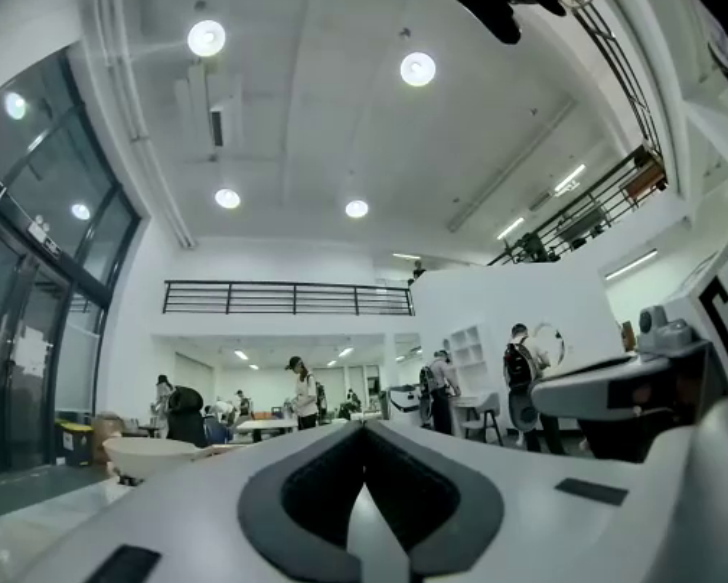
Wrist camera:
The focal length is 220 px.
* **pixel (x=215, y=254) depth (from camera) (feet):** 15.8
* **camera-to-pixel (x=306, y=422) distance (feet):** 8.5
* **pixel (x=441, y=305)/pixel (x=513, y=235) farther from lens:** pixel (x=513, y=235)
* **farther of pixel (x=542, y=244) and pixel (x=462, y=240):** pixel (x=462, y=240)
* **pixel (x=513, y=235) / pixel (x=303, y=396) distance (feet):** 29.4
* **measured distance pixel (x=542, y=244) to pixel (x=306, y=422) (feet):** 18.7
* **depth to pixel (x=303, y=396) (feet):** 8.8
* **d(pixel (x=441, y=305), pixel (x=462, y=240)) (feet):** 14.3
